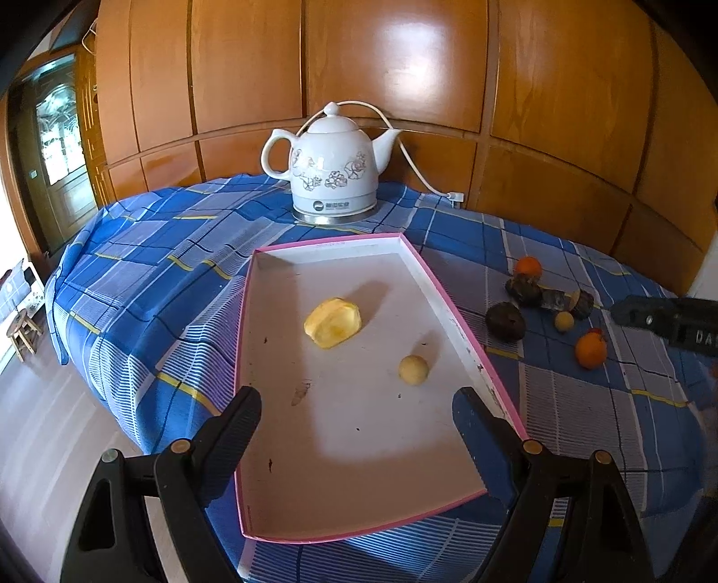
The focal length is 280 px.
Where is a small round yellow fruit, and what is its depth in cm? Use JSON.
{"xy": [412, 367], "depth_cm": 20.3}
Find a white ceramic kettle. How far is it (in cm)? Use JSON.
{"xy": [335, 163], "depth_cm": 36.4}
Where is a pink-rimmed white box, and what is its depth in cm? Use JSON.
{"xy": [350, 452], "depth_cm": 17.4}
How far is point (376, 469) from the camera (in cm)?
16.4
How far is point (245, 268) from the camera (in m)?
0.320
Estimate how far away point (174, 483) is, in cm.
5.0
